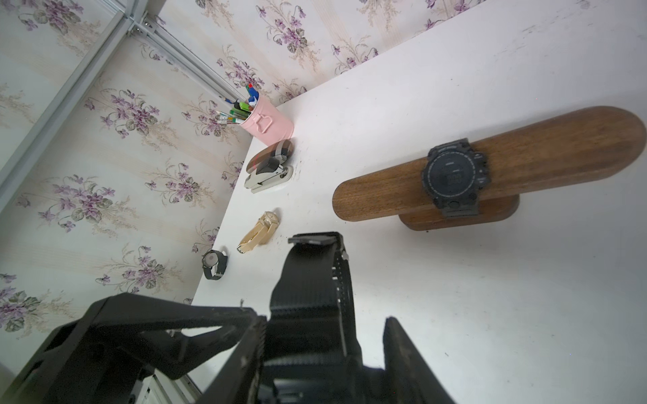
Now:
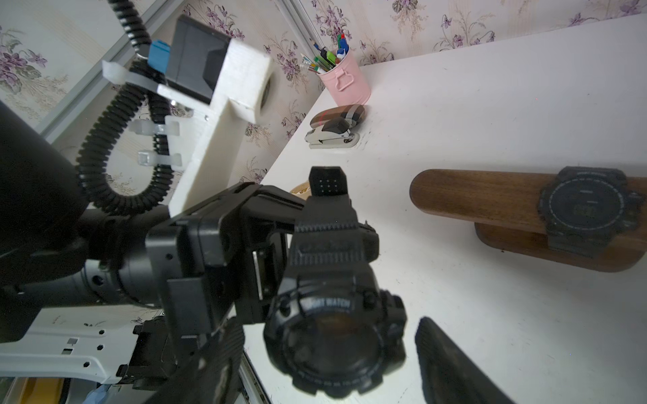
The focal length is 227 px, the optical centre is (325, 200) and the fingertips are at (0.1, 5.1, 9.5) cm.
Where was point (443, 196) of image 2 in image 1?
[358, 202]
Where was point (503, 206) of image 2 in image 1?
[403, 195]
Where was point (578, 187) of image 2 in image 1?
[443, 161]
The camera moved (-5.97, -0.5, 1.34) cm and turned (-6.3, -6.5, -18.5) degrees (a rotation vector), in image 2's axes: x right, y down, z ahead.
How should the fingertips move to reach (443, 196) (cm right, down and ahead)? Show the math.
Same point in image 1: (358, 202)
Lens distortion: small
Without the rotation = (358, 202) rotated by (6.3, 6.5, 18.5) degrees = (386, 192)
Disparity in x = 386 - 443 = -57 px
Pixels from centre = 386 - 325 = 61 px
Depth = (focal length * move right - pixels from centre * move ahead) / disparity = (227 * (-5.97) - 61 * 1.34) / (-57) = (-1355.19 - 81.74) / (-57) = -1436.93 / (-57) = 25.2 cm
Right of the camera = (x - centre x) * depth / focal length = (443 - 325) * 25.2 / 227 = 13.1 cm
Down from the camera = (y - centre y) * depth / focal length = (196 - 200) * 25.2 / 227 = -0.4 cm
From the fingertips = (right, down, depth) - fingertips = (13.1, -0.4, 25.2) - (0.1, 5.1, 9.5) = (13.0, -5.5, 15.7) cm
Would the fingertips close on that exact spot? no
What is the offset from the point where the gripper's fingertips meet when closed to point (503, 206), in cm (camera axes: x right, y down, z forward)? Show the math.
Same point in image 1: (403, 195)
Lens distortion: small
Without the rotation = (403, 195) rotated by (6.3, 6.5, 18.5) degrees = (434, 200)
Disparity in x = 434 - 503 = -69 px
Pixels from centre = 434 - 325 = 109 px
Depth = (focal length * move right - pixels from centre * move ahead) / disparity = (227 * (-5.97) - 109 * 1.34) / (-69) = (-1355.19 - 146.06) / (-69) = -1501.25 / (-69) = 21.8 cm
Right of the camera = (x - centre x) * depth / focal length = (503 - 325) * 21.8 / 227 = 17.1 cm
Down from the camera = (y - centre y) * depth / focal length = (206 - 200) * 21.8 / 227 = 0.6 cm
From the fingertips = (right, down, depth) - fingertips = (17.1, 0.6, 21.8) - (0.1, 5.1, 9.5) = (17.0, -4.5, 12.3) cm
Would the fingertips close on that exact spot? no
